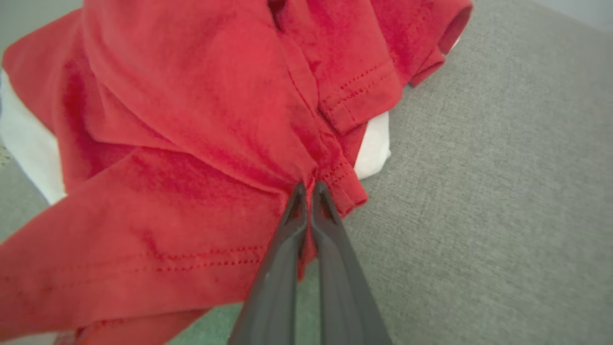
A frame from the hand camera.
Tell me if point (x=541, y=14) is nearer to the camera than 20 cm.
Yes

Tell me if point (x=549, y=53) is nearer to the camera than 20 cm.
Yes

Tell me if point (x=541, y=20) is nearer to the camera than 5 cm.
No

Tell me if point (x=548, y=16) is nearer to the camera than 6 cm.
No

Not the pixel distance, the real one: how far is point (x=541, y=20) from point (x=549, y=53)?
0.8 in

